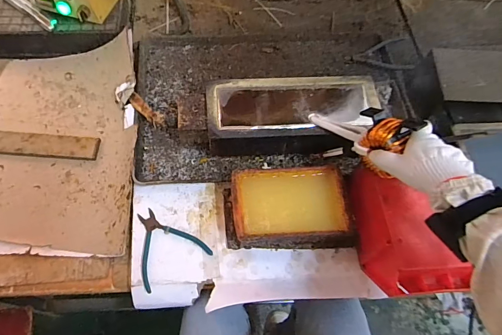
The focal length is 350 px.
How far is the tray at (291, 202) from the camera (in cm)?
62.7
